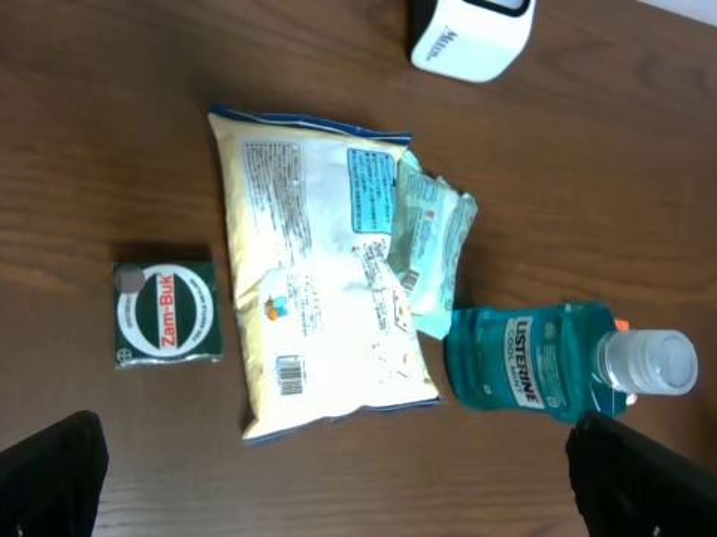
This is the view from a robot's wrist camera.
Q1. In order to align with the soft teal wipes pack, should the arm translate left or right? Use a full sentence.
A1. Relative to my fingers, the soft teal wipes pack is on my right.

Q2. Is the cream plastic snack bag at pixel (323, 313) left or right of the gripper, and by how much? Give it in cm. Use a full sentence.
A2. The side offset from the fingertips to the cream plastic snack bag at pixel (323, 313) works out to 0.6 cm to the left.

Q3. By how much should the gripper move forward to bring its tips level with the cream plastic snack bag at pixel (323, 313)? Give it in cm. Use a full sentence.
A3. The gripper's remaining advance to be level with the cream plastic snack bag at pixel (323, 313) is 19.3 cm.

Q4. Estimate how far from the lens the soft teal wipes pack is. Give it in cm. Use a full sentence.
A4. The estimated depth of the soft teal wipes pack from the camera is 36.1 cm.

